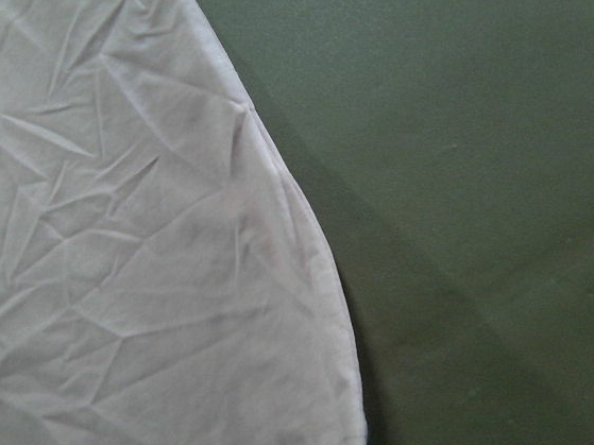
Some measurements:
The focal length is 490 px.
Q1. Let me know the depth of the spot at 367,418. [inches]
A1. 7.3 in

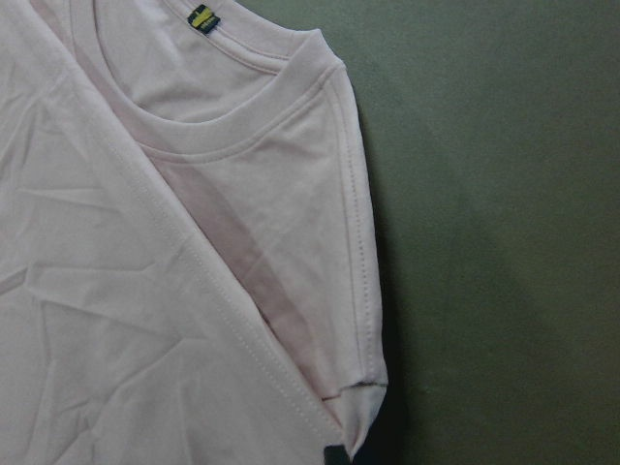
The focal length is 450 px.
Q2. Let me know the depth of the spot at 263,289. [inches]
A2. 8.2 in

